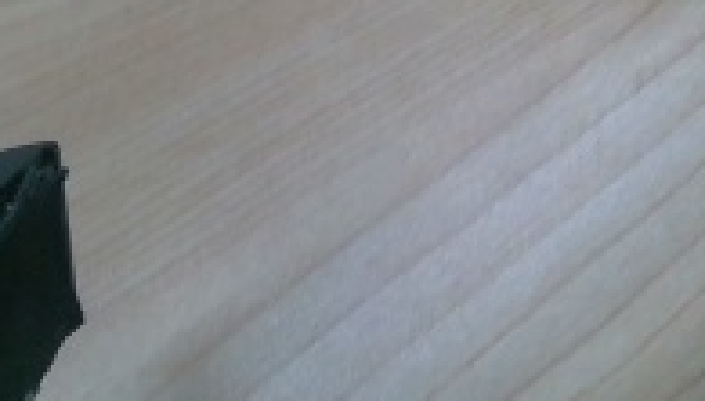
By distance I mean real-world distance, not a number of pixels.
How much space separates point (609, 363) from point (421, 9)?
81mm

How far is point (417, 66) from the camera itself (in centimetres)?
16.3

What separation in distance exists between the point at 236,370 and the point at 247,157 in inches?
1.63

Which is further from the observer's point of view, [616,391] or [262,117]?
[262,117]

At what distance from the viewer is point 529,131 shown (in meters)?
0.157

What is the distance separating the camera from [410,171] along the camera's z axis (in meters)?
0.154

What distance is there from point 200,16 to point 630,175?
0.095 meters

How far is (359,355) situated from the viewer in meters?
0.141

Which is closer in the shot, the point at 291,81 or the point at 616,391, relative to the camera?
the point at 616,391

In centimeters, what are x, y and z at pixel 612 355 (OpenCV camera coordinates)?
(4.5, 2.7, 14.0)

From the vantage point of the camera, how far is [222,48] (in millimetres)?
165

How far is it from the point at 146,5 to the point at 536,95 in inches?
3.41

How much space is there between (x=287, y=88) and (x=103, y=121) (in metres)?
0.038

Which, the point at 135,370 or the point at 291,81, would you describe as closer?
the point at 135,370

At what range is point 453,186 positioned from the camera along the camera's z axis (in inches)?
6.01

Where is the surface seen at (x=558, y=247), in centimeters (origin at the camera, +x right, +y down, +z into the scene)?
(3.8, 0.8, 14.8)

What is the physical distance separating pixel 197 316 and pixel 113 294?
0.016 m

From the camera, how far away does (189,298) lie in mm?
145

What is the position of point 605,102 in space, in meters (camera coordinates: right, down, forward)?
(0.051, -0.020, 0.160)

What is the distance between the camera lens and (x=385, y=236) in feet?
0.489

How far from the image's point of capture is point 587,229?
149 mm
